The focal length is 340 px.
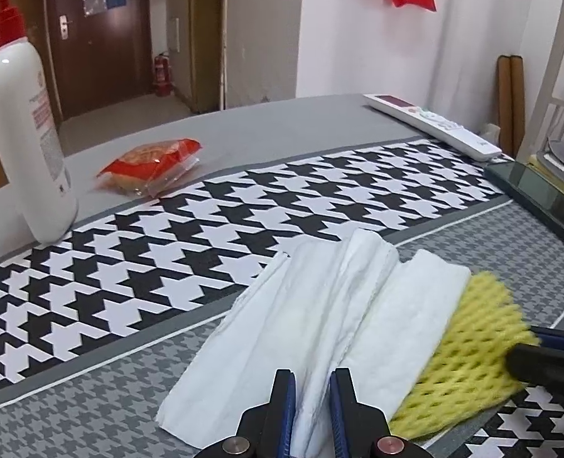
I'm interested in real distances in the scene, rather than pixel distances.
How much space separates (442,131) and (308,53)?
1.001m

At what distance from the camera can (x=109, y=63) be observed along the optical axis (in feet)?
9.557

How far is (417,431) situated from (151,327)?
0.434ft

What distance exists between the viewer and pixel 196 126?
365 millimetres

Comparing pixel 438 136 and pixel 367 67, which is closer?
pixel 438 136

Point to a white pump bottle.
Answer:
(27, 142)

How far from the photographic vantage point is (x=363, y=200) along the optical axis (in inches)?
9.79

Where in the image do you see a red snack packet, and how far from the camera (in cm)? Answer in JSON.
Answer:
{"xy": [153, 166], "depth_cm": 24.7}

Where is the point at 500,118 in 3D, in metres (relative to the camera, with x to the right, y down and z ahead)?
(1.343, -0.767, 1.779)

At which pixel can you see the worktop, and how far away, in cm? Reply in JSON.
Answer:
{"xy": [46, 432], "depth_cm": 10.9}

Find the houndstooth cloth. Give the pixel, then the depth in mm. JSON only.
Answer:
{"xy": [130, 260], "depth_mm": 197}

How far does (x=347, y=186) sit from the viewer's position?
0.869 feet

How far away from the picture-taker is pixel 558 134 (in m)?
1.155

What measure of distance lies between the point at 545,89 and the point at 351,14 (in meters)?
0.774

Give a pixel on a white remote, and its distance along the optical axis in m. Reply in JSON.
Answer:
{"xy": [430, 123], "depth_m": 0.358}

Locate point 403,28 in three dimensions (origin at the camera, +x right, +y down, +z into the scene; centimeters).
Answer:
(49.5, -90.8, 125.6)

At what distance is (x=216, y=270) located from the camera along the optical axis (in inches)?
7.50

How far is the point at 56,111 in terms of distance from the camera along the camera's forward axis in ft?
8.928

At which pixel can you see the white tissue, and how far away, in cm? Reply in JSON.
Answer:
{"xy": [308, 326], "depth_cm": 13.1}

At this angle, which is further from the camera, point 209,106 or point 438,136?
point 209,106

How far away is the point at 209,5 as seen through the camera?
2.089 m

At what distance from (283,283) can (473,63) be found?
1.998m
